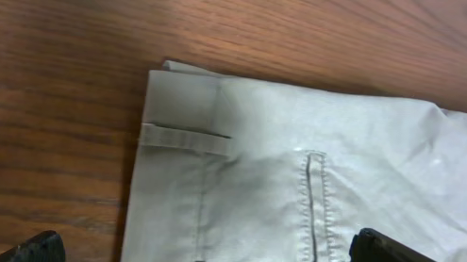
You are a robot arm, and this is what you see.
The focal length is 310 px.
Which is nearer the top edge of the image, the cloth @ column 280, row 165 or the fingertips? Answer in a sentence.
The cloth @ column 280, row 165 is closer to the top edge than the fingertips.
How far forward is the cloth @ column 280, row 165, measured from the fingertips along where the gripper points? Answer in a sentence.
Projected onto the approach axis, the distance from the fingertips to the cloth @ column 280, row 165 comes to 92mm.
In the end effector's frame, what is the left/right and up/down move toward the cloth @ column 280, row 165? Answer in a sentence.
The sideways and vertical offset from the gripper's axis to the cloth @ column 280, row 165 is 45mm right and 27mm down.
